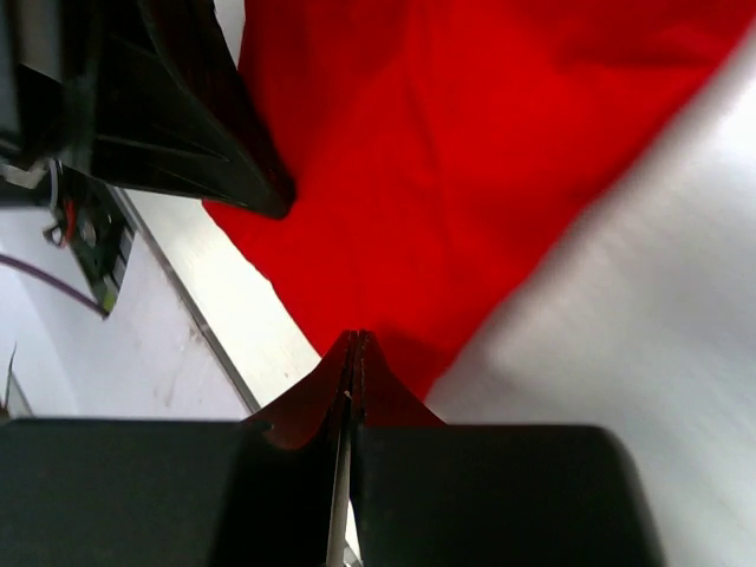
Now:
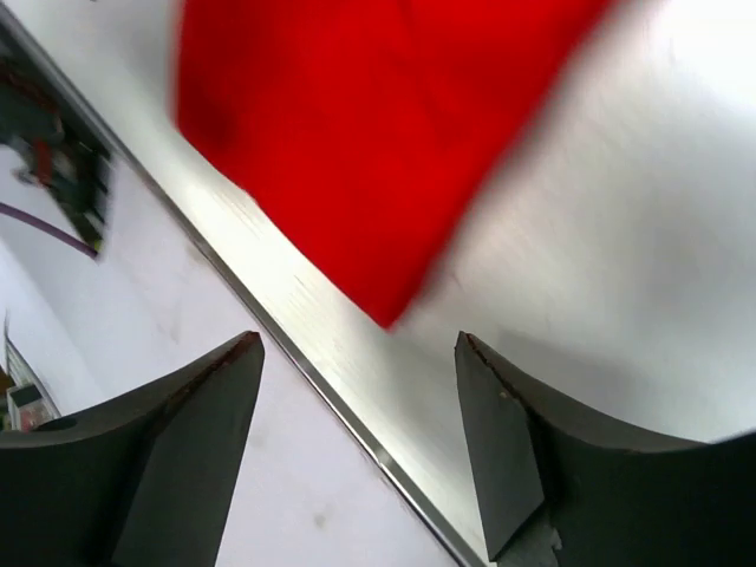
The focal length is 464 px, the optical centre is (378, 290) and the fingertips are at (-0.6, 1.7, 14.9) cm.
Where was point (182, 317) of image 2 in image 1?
[176, 387]
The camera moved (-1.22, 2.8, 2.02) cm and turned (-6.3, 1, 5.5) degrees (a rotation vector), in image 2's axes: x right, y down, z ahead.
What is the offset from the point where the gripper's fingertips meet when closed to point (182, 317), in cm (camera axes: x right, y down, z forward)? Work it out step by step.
Same point in image 1: (176, 387)
Lens distortion: small
Without the rotation = (176, 387) rotated by (6.3, -1, -5.5) degrees = (178, 354)
Shift in y = 354 − 317 = 37 px
Pixels from centre = 354 − 290 = 64 px
Depth = (focal length × move down − pixels from centre × move ahead) / shift = (464 × 2.8 − 64 × 2.02) / 37 = (1299.2 − 129.28) / 37 = 1169.92 / 37 = 31.6 cm
Right of the camera = (x − centre x) × depth / focal length = (182 − 378) × 31.6 / 464 = -13.3 cm
Down from the camera = (y − centre y) × depth / focal length = (317 − 290) × 31.6 / 464 = 1.8 cm
Offset = (right, down, depth) − fingertips = (-13.3, 1.8, 31.6) − (-0.6, 1.7, 14.9) = (-12.7, 0.1, 16.7) cm
Is that point where the fingertips would close? no
